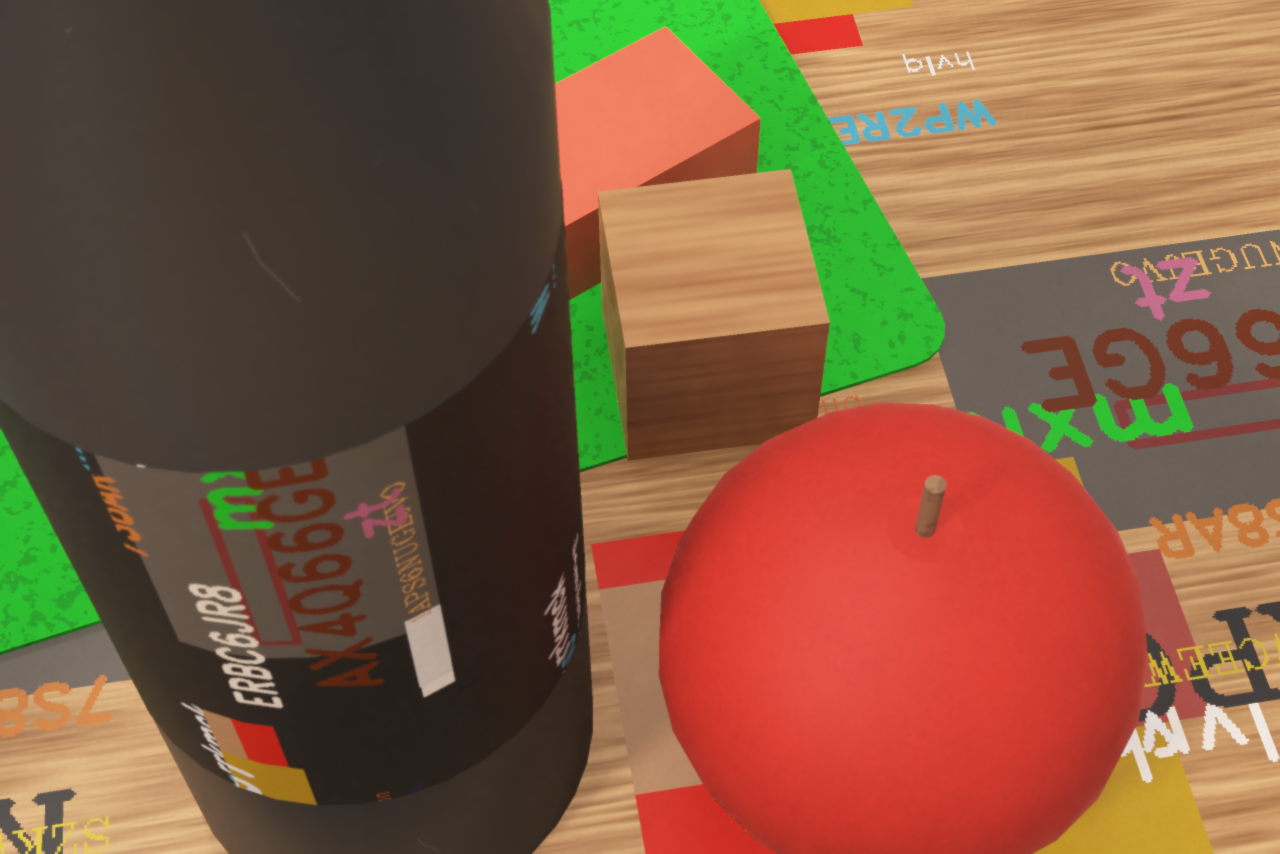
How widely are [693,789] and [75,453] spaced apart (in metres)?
0.128

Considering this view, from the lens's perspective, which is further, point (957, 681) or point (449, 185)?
point (957, 681)

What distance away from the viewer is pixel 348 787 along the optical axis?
0.728 feet

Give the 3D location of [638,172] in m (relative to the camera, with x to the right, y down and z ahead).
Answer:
(0.000, -0.042, 0.308)

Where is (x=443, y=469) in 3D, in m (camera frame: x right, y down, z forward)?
(-0.019, 0.004, 0.176)

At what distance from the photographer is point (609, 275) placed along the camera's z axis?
0.289 meters

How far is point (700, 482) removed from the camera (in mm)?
299

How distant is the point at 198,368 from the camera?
0.151m

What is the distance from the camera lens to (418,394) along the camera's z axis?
6.47 inches

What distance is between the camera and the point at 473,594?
197 mm

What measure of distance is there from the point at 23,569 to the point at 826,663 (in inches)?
5.38

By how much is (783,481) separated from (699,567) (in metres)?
0.015

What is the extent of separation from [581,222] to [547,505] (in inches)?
4.35

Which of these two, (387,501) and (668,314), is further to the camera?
(668,314)

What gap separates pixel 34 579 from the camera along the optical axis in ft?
0.947

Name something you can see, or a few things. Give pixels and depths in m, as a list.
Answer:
- cube (710,312): 0.278 m

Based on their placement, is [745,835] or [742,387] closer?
[745,835]

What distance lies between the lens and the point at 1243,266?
32.3cm
